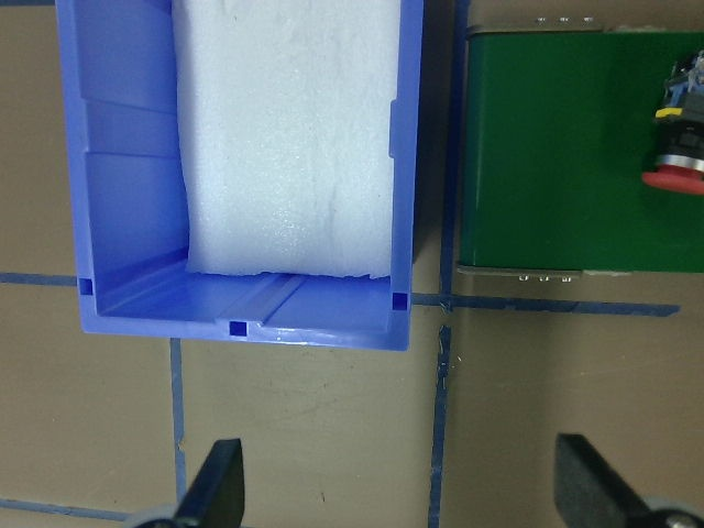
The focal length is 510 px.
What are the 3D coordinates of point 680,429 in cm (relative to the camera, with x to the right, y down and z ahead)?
(27.1, 13.7, 42.4)

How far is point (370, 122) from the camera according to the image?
372 mm

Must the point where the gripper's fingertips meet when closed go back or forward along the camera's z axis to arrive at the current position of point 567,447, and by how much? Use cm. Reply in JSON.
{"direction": "back", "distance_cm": 2.5}

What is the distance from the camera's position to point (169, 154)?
1.252 feet

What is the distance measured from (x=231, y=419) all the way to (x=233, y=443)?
13.67 inches

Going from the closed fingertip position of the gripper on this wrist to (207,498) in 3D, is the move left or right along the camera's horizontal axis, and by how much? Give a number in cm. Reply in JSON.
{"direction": "left", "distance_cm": 4.6}

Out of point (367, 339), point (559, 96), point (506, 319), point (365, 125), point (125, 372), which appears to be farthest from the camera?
point (125, 372)

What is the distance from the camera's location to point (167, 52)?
375mm

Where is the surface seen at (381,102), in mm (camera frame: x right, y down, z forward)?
(19, -118, 368)

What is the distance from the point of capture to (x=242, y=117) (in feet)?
1.250

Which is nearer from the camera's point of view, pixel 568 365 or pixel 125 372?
pixel 568 365

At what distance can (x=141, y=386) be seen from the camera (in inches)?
18.56

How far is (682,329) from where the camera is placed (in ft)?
1.334

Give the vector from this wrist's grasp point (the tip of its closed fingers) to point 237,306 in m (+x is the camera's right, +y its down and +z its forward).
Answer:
(-0.088, -0.031, 0.168)

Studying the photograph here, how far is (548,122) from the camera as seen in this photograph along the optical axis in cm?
32.1

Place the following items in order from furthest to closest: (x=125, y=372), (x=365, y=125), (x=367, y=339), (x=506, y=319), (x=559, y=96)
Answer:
(x=125, y=372)
(x=506, y=319)
(x=365, y=125)
(x=559, y=96)
(x=367, y=339)

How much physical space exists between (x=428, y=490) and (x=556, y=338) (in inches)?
6.97

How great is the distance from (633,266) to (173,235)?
1.067ft

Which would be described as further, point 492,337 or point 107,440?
point 107,440

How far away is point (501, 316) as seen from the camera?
1.376 ft

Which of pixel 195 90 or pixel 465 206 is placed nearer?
pixel 465 206

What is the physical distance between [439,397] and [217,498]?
0.340m

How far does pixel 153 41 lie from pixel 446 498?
440mm

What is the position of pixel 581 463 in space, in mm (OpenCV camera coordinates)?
(56, 49, 127)

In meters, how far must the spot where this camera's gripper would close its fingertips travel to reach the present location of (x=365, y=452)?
0.316

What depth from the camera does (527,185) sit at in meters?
0.328

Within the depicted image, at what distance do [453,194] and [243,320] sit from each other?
20.0cm
